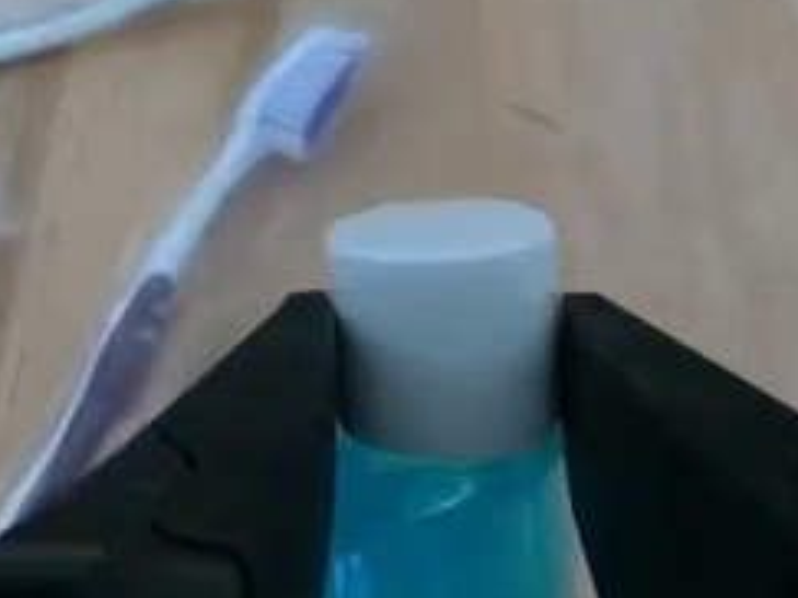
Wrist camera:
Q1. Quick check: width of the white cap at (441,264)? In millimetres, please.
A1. It's about 19 mm across.

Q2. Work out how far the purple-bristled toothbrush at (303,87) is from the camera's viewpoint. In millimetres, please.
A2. The depth is 216 mm.

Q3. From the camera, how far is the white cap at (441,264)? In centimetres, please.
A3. Depth: 9.2 cm.

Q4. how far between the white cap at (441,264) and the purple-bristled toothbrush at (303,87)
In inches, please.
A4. I get 5.0 in.

